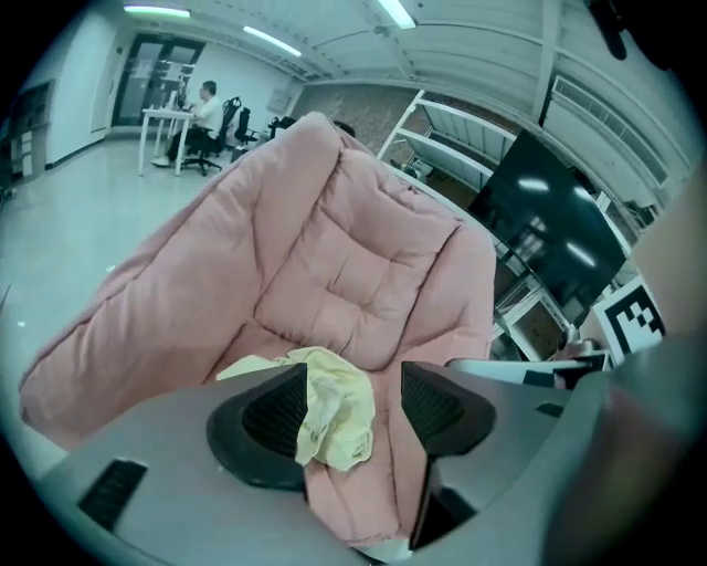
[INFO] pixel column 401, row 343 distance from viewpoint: 40.4 cm
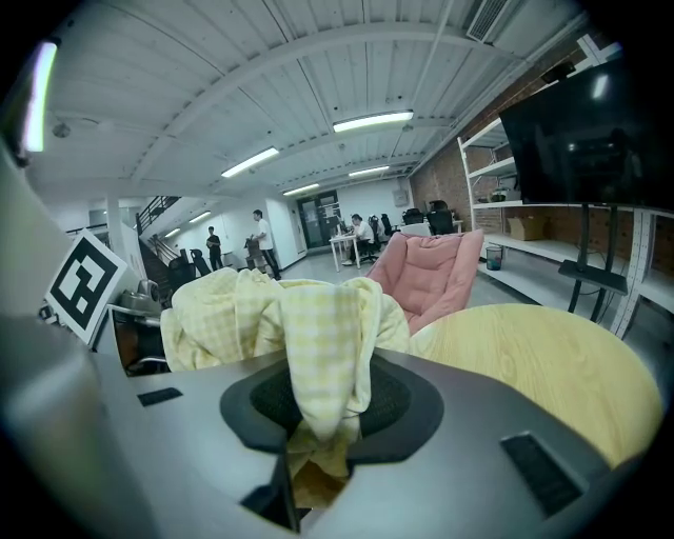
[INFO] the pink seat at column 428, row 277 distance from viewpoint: 88.5 cm
